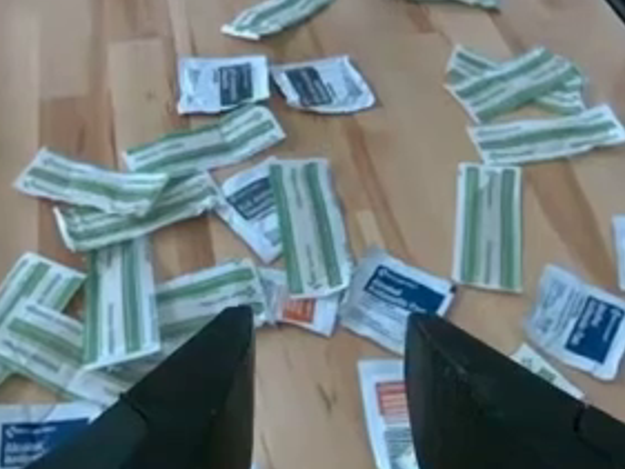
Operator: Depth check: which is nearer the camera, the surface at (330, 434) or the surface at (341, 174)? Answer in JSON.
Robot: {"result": "surface at (330, 434)"}
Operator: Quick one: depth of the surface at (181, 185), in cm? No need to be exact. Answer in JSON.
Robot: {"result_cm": 39}
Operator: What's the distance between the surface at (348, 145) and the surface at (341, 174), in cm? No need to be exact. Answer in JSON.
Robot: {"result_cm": 2}
